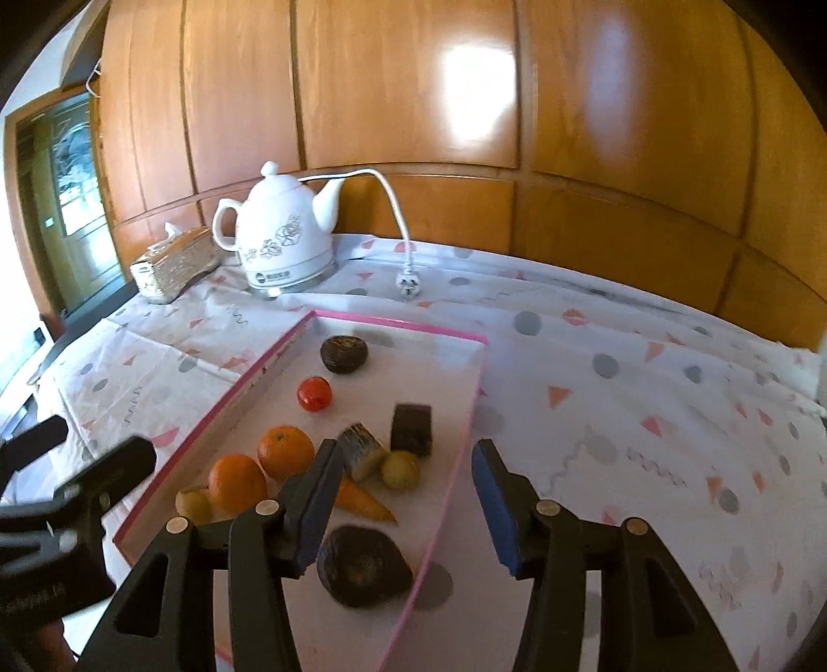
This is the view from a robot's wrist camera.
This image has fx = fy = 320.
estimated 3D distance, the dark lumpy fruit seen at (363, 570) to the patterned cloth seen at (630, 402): 10.9 inches
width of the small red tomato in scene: 1.1 inches
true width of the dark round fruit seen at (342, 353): 1.7 inches
